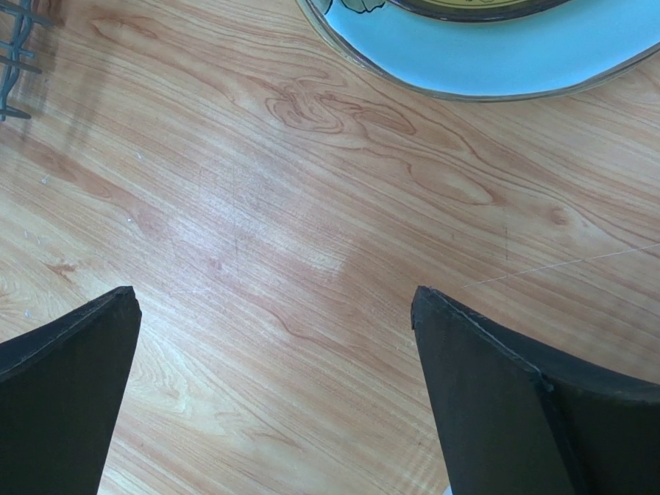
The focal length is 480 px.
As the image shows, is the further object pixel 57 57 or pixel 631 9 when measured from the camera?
pixel 57 57

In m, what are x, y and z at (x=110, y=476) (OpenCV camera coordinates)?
(-0.150, 0.157, 0.309)

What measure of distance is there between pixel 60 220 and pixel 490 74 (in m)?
0.265

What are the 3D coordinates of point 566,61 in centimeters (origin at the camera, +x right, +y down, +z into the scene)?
(9.6, -7.7, 20.5)

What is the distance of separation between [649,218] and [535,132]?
0.065m

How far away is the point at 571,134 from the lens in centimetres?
23.9

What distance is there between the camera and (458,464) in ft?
0.383

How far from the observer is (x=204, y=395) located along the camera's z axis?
11.37 inches

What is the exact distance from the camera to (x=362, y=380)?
0.270 meters

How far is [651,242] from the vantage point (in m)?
0.238

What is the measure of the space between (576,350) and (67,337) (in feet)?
0.777

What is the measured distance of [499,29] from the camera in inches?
8.22

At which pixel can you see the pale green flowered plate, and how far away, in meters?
(529, 63), 0.208 meters

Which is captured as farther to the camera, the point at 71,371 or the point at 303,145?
the point at 303,145

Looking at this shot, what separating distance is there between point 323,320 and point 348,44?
0.144m

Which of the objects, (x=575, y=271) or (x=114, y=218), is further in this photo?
(x=114, y=218)

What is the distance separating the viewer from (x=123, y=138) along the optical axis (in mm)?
280

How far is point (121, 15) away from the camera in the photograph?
27.2 cm
